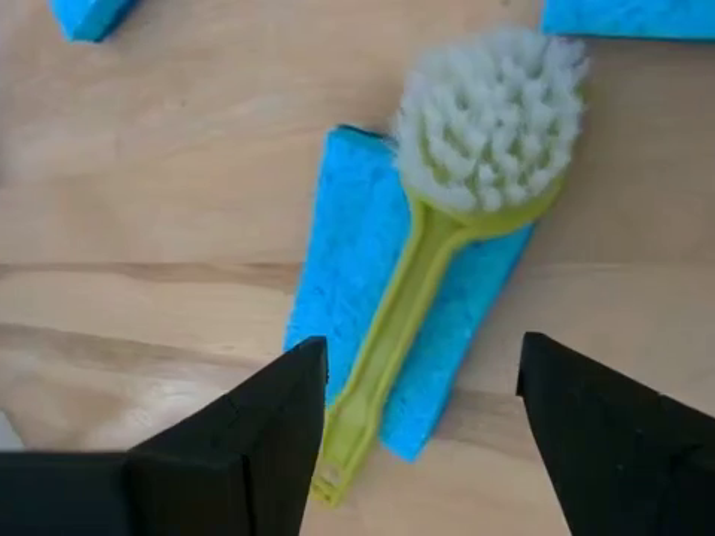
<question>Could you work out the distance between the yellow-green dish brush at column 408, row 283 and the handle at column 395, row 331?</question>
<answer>1.8 cm</answer>
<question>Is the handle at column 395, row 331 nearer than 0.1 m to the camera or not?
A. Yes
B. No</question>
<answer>B. No</answer>
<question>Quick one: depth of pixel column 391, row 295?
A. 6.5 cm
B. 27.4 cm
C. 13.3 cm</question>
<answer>C. 13.3 cm</answer>
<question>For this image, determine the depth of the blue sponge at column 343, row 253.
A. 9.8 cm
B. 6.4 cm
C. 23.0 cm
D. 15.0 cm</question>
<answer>D. 15.0 cm</answer>
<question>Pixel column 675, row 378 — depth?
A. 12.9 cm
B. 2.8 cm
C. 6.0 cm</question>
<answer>A. 12.9 cm</answer>
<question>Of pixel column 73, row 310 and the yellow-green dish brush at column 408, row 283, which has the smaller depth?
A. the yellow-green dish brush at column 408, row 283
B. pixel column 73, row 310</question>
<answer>A. the yellow-green dish brush at column 408, row 283</answer>
